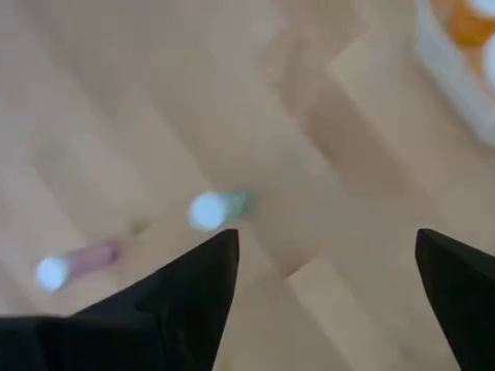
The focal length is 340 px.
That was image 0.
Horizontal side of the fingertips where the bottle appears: right
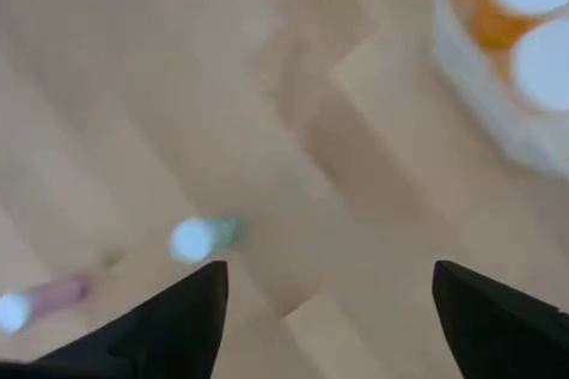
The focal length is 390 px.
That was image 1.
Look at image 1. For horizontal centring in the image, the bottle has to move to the left.
